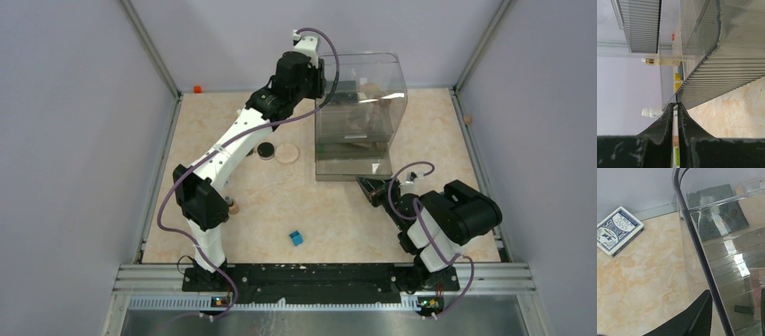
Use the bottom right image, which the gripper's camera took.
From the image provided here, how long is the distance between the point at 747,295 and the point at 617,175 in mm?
323

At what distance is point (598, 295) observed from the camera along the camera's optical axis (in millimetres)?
478

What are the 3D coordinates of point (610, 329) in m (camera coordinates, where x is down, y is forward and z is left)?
(0.137, 0.452, 0.120)

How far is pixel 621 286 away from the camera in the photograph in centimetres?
48.2

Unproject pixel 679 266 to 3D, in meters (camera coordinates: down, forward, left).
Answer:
(0.030, 0.490, 0.001)

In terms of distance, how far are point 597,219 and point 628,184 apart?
0.11 meters

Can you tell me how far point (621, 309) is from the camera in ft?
1.52

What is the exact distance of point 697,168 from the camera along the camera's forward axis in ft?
0.59

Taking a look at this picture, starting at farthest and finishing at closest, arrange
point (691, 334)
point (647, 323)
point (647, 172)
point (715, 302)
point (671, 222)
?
point (671, 222), point (647, 172), point (647, 323), point (715, 302), point (691, 334)

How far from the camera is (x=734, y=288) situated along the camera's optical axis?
1.497 ft

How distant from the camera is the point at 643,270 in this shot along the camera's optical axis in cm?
49.2

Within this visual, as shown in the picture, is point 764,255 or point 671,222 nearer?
point 764,255

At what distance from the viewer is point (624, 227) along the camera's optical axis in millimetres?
512

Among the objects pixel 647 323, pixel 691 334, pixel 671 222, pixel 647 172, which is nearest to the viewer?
pixel 691 334

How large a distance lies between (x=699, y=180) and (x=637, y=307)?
0.34 metres

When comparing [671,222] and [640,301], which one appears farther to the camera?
[671,222]

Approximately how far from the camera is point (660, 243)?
513 millimetres

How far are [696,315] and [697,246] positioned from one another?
0.193ft

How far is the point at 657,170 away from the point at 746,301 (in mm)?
300

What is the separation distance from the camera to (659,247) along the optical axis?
510 millimetres

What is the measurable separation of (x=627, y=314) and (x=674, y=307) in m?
0.08

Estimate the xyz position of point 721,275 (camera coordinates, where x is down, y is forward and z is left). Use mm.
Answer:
(45, 465, -79)

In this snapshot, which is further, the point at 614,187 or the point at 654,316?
the point at 614,187
